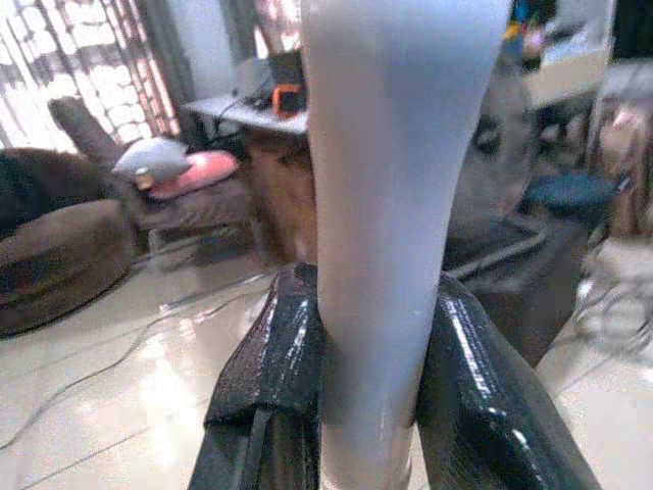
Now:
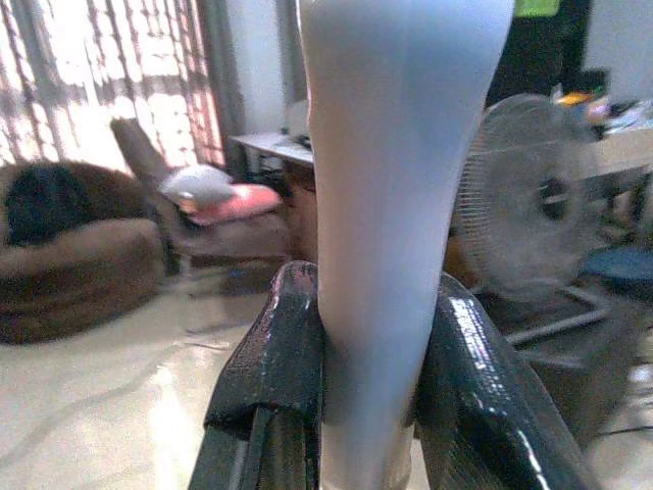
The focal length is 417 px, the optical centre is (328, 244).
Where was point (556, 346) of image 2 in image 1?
[504, 273]
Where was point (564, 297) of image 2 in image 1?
[510, 227]
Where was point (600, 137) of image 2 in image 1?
[537, 68]
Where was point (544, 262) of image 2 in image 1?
[488, 197]
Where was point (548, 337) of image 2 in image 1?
[497, 265]
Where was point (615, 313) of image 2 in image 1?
[561, 236]
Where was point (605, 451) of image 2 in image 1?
[555, 358]
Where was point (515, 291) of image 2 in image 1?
[464, 227]
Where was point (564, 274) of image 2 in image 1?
[508, 205]
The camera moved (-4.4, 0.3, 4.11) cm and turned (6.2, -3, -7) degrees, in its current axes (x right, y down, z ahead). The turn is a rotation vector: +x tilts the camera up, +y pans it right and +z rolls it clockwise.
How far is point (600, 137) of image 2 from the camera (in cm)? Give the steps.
Same point in image 1: (537, 68)
Lens distortion: small
With the camera's turn undone = (537, 68) rotated by (-6.2, 3, 7) degrees = (574, 142)
Shift in x = 574 − 600 = -26 px
Pixels from centre = 574 − 328 = 246 px
Depth = (focal length × move right − pixels from centre × move ahead) ÷ shift = (417 × (-4.4) − 246 × 4.11) ÷ (-26) = (-1834.8 − 1011.06) ÷ (-26) = -2845.86 ÷ (-26) = 109.5 cm
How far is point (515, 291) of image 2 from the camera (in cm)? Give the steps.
Same point in image 1: (464, 227)
Lens distortion: small
With the camera's turn undone = (464, 227) rotated by (-6.2, 3, 7) degrees = (487, 291)
Shift in x = 487 − 515 = -28 px
Pixels from centre = 487 − 328 = 159 px
Depth = (focal length × move right − pixels from centre × move ahead) ÷ shift = (417 × (-4.4) − 159 × 4.11) ÷ (-28) = (-1834.8 − 653.49) ÷ (-28) = -2488.29 ÷ (-28) = 88.9 cm
